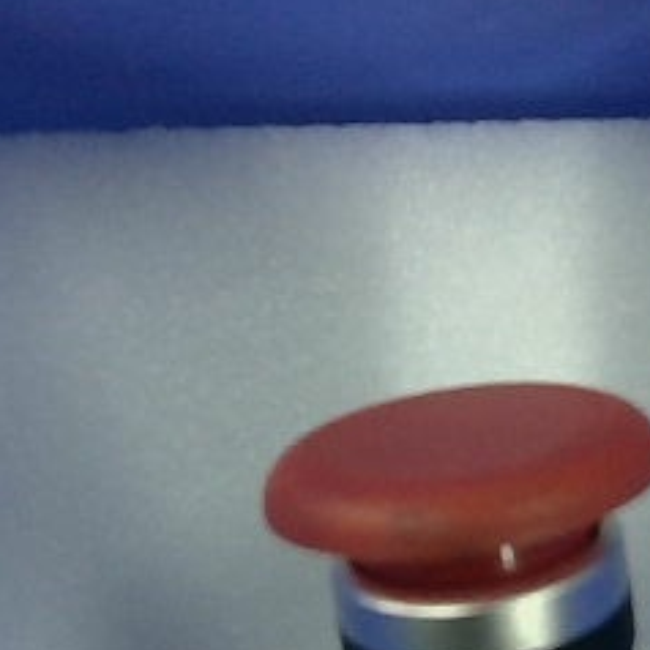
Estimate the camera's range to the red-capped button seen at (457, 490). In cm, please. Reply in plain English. The z-distance from the camera to the red-capped button seen at (457, 490) is 12.3cm.
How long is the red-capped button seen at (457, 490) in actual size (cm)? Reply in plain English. The longest measurement of the red-capped button seen at (457, 490) is around 4.0cm.
